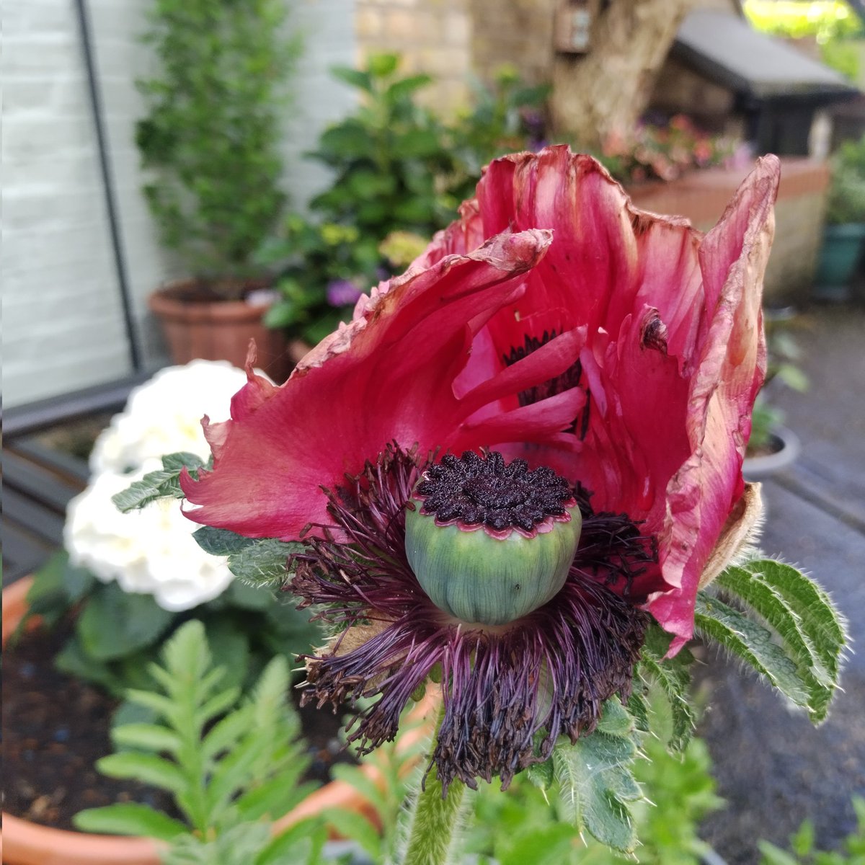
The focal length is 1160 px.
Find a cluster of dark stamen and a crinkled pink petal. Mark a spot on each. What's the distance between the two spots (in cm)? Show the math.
Cluster of dark stamen: at (471, 662), depth ≈ 17.7 cm
Crinkled pink petal: at (636, 344), depth ≈ 16.8 cm
Gap across the image ≈ 5.4 cm
Depth gap = 17.7 − 16.8 = 0.9 cm
Total distance = √(gap across the image² + depth gap²) = √(5.4² + 0.9²) = 5.5 cm
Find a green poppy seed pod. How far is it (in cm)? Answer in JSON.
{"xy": [489, 567], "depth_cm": 16.6}
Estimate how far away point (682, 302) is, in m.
0.174
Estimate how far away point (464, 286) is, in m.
0.163
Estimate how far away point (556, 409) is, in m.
0.183
